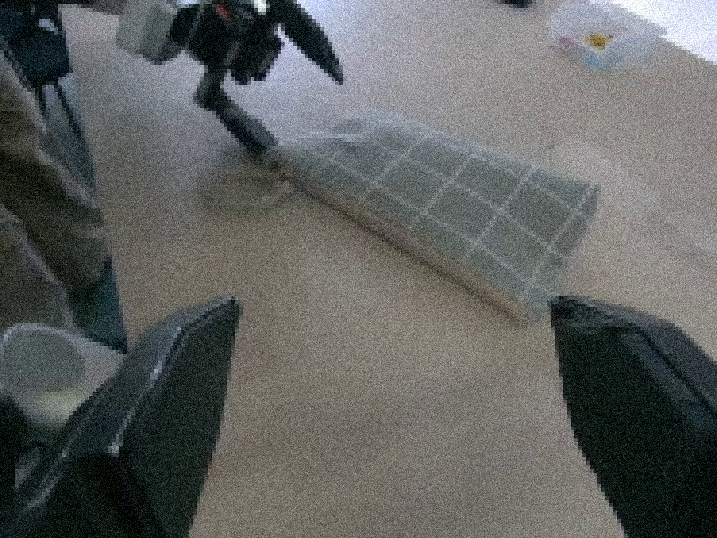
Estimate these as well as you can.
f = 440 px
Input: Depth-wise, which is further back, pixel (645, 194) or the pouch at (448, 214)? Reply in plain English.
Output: For pixel (645, 194) versus the pouch at (448, 214), the deeper object is pixel (645, 194).
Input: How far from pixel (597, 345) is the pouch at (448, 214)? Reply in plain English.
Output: The distance from the pouch at (448, 214) to pixel (597, 345) is 22.9 cm.
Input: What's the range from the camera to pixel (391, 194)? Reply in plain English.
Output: The z-distance from the camera to pixel (391, 194) is 31.0 cm.
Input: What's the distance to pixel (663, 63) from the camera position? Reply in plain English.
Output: Pixel (663, 63) sits 58.1 cm from the camera.
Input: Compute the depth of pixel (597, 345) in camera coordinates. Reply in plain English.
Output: The range from the camera to pixel (597, 345) is 8.0 cm.
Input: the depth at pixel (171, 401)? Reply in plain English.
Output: From the viewpoint of this photo, pixel (171, 401) is 6.6 cm away.
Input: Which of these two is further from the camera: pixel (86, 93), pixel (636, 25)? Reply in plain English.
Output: Of the two, pixel (86, 93) and pixel (636, 25), the farther is pixel (636, 25).
